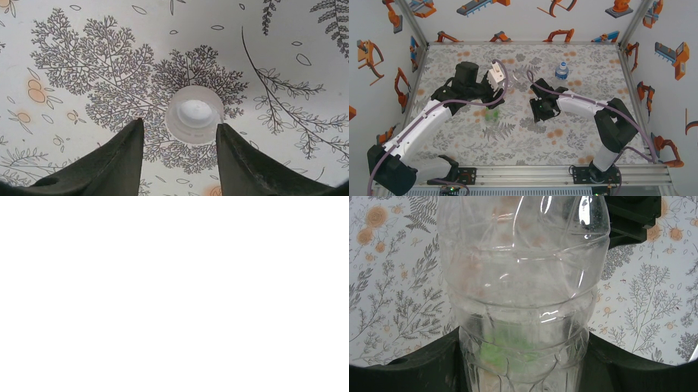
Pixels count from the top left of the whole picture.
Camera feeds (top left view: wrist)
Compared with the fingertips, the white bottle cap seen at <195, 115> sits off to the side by 0.3 inches right.
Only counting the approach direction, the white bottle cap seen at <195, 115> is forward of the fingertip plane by 0.4 inches.
